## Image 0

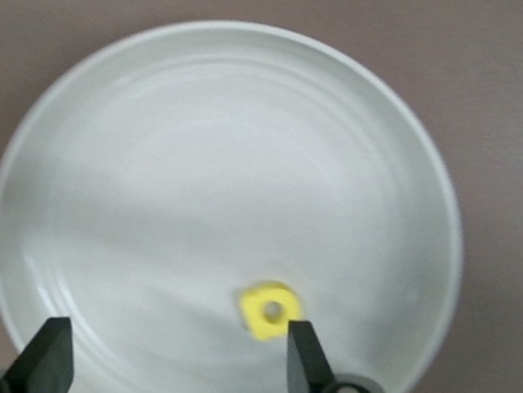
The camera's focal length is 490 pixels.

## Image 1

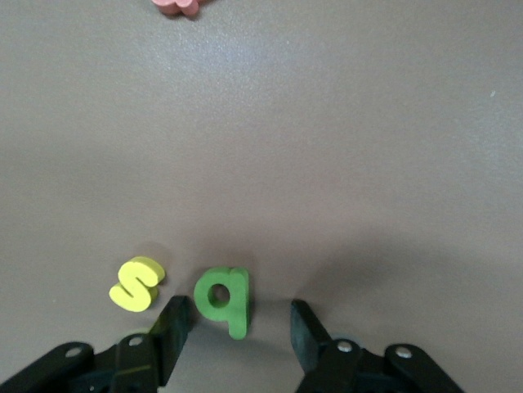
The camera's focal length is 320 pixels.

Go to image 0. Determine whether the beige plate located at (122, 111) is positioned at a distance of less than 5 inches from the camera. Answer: No.
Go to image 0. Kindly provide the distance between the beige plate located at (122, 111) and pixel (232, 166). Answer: Around 2.1 inches.
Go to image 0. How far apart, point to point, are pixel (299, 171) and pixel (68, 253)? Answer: Around 4.5 inches.
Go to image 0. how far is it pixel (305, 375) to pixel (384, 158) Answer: Around 4.4 inches.
